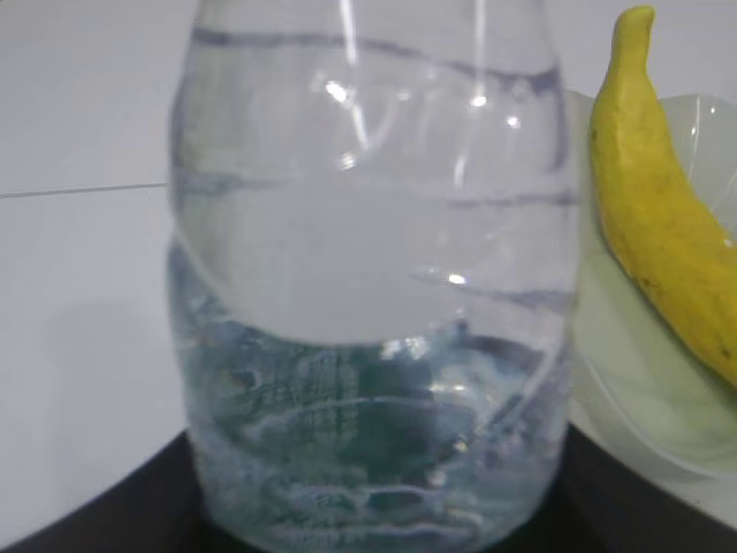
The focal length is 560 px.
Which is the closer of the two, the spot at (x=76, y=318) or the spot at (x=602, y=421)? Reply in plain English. Should be the spot at (x=602, y=421).
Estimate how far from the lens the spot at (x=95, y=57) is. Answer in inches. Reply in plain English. 19.6 inches.
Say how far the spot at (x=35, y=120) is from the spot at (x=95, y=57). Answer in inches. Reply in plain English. Estimated: 5.0 inches.
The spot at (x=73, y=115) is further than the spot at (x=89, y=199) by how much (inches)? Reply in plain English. Depth difference is 3.4 inches.
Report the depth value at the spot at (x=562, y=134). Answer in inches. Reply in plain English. Estimated at 15.9 inches.
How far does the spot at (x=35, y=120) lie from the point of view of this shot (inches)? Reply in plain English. 15.7 inches or so.
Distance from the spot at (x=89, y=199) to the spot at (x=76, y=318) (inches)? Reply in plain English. About 4.0 inches apart.
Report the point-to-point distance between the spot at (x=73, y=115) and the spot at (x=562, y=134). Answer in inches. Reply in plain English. 13.7 inches
